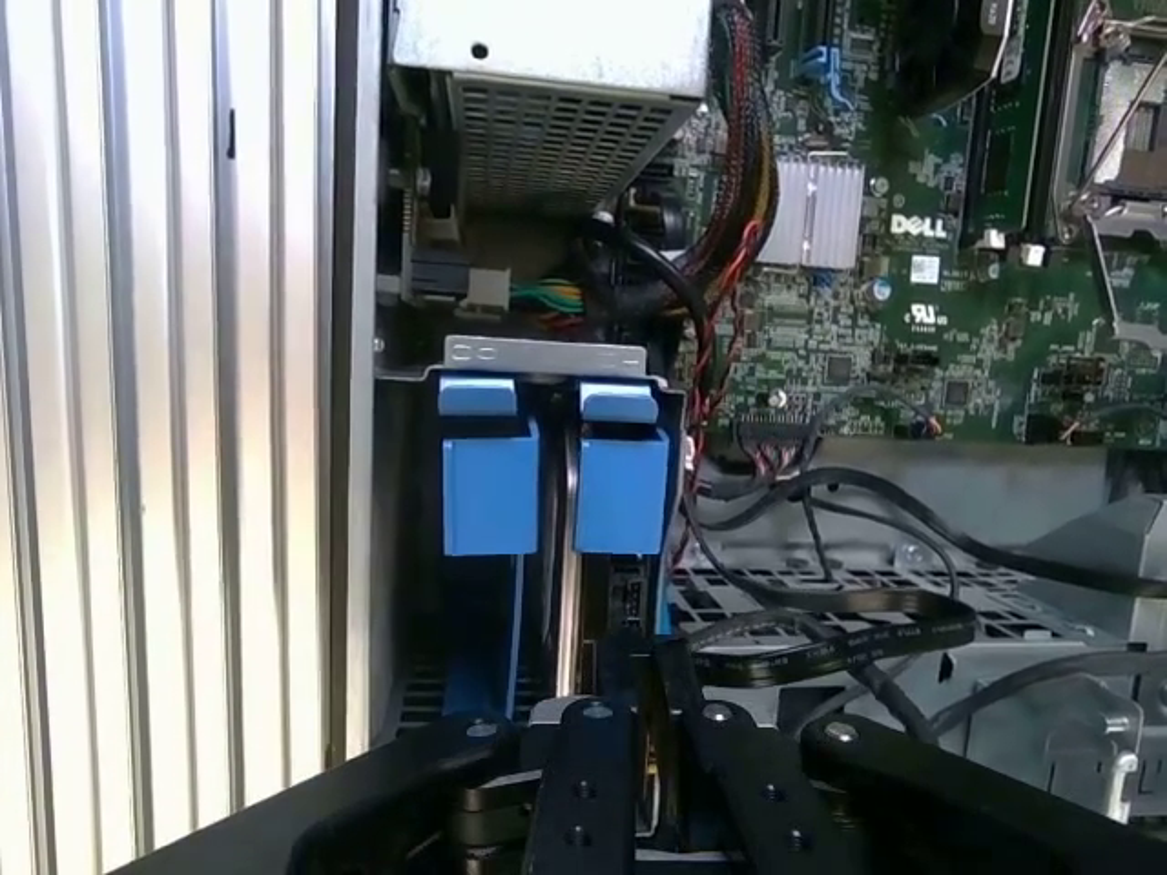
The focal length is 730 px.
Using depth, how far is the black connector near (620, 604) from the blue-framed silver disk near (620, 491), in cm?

Approximately 2.9 centimeters

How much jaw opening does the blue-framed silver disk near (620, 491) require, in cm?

Approximately 2.0 centimeters

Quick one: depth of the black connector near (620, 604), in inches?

Approximately 6.8 inches

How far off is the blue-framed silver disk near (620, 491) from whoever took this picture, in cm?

Approximately 16.3 centimeters

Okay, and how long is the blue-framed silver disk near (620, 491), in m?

Approximately 0.038 meters

